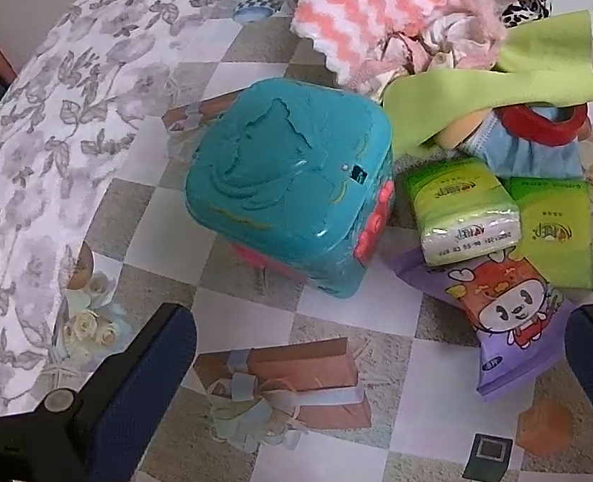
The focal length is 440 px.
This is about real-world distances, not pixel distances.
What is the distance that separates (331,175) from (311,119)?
29 millimetres

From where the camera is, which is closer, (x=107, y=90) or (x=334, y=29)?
(x=334, y=29)

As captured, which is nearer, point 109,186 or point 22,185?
point 109,186

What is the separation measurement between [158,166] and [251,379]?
0.576 feet

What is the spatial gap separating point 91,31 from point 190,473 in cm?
49.4

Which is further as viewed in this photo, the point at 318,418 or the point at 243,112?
the point at 318,418

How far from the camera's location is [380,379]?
216 mm

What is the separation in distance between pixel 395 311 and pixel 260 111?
12.4 centimetres

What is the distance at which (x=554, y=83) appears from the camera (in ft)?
0.61

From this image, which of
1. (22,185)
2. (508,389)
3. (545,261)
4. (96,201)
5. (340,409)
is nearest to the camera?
(508,389)

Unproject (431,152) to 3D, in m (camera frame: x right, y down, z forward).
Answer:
(0.082, -0.054, 0.254)

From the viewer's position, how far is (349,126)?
177 millimetres

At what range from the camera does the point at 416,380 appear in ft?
0.69

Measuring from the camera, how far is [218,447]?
0.737ft

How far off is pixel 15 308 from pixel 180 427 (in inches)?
7.60

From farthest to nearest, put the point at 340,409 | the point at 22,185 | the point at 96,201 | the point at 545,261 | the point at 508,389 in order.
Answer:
1. the point at 22,185
2. the point at 96,201
3. the point at 340,409
4. the point at 545,261
5. the point at 508,389

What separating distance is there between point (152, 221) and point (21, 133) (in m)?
0.26

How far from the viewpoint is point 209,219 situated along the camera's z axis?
18.4 centimetres

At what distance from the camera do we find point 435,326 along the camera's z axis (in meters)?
0.22

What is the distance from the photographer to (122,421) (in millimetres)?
79

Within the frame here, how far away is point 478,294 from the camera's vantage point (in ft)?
0.58

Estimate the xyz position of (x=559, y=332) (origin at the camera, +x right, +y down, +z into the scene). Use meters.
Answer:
(0.114, 0.045, 0.166)

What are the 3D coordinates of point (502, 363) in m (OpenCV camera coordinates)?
(0.084, 0.054, 0.165)
